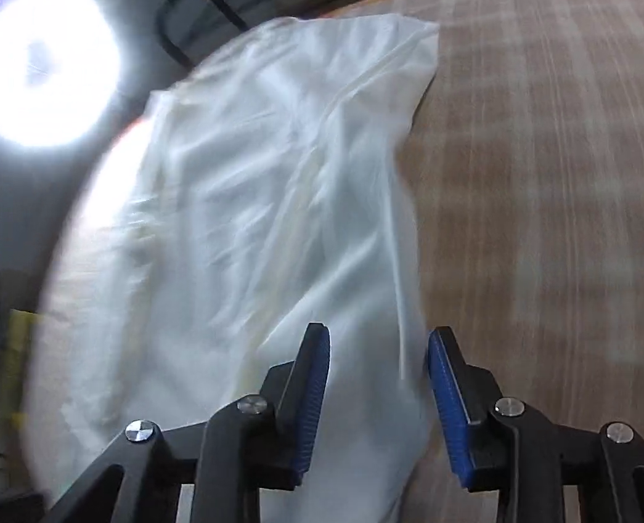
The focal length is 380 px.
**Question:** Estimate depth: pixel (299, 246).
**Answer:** roughly 19.9 cm

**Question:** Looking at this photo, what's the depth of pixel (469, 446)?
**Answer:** roughly 6.5 cm

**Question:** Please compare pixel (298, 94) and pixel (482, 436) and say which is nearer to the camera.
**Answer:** pixel (482, 436)

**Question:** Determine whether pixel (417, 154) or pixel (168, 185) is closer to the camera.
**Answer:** pixel (417, 154)

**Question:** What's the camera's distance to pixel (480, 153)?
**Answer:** roughly 16.9 cm

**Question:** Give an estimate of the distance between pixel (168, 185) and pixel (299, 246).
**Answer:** roughly 18.6 cm

